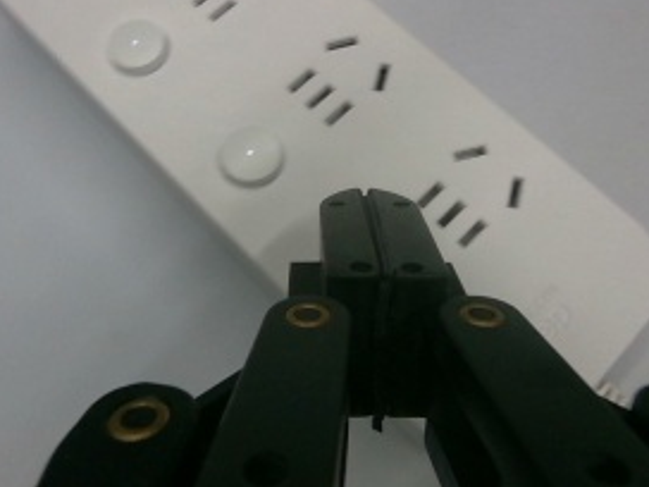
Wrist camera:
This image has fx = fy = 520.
Query: What would you say the width of the round button at [249, 156] is (centimetres)? Digits only.
Result: 1.4
Query: How far away does the round button at [249, 156] sit from the point where this was shot (centimetres)? Digits only.
Result: 11.9
